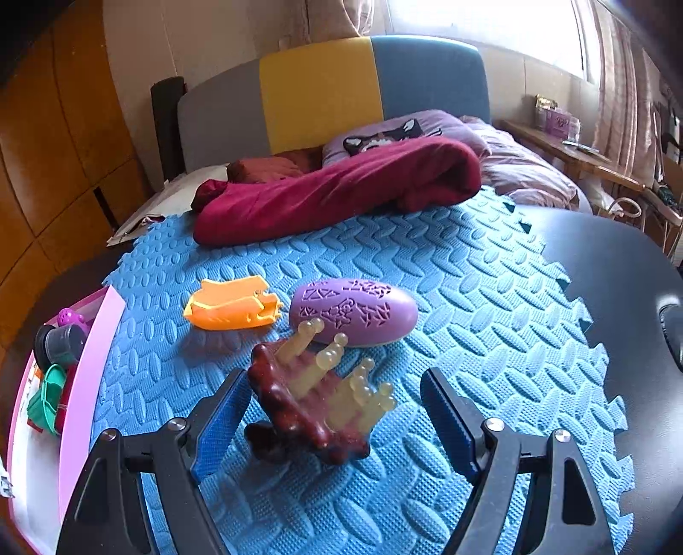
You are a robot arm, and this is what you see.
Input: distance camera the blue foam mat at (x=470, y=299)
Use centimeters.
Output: 16.9
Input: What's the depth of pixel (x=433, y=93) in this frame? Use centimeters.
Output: 58.6
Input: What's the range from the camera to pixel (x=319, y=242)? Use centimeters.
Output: 23.9
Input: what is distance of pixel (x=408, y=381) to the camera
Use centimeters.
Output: 13.6
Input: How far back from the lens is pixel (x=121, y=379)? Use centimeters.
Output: 15.7
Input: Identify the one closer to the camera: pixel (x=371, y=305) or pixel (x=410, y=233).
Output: pixel (x=371, y=305)
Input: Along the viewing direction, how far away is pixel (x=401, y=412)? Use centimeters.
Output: 12.4
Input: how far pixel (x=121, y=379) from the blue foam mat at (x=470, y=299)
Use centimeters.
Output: 28.2
